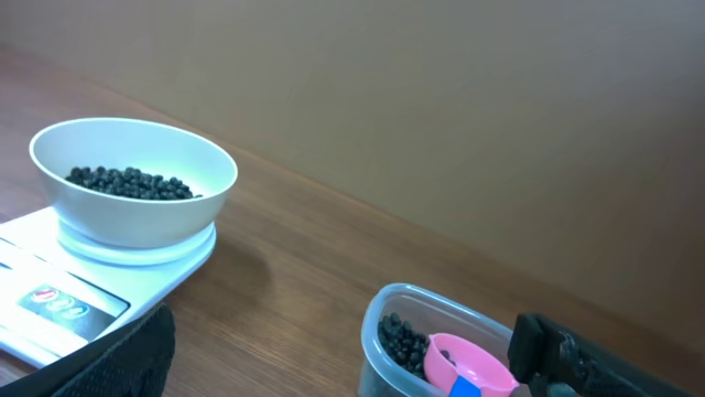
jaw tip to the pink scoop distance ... 29.0 centimetres
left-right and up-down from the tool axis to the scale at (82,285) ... 21.5 centimetres left / 11.0 centimetres down
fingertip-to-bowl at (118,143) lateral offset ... 25.0 centimetres left
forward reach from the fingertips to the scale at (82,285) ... 15.6 centimetres
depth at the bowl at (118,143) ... 38.2 centimetres
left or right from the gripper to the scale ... left
